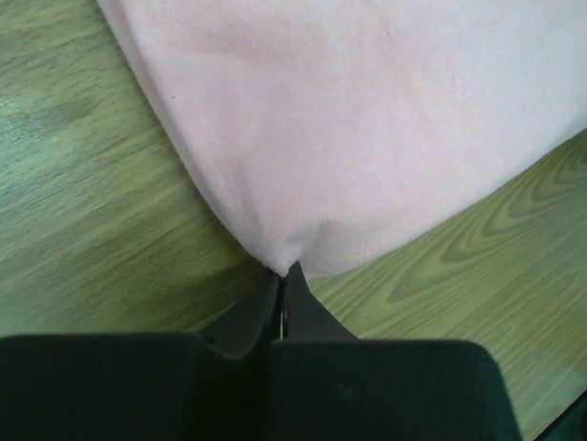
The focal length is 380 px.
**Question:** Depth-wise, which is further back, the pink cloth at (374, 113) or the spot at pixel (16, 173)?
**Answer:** the pink cloth at (374, 113)

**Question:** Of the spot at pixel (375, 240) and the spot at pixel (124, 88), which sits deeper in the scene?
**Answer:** the spot at pixel (375, 240)

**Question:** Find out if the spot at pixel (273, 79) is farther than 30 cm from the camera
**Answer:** no

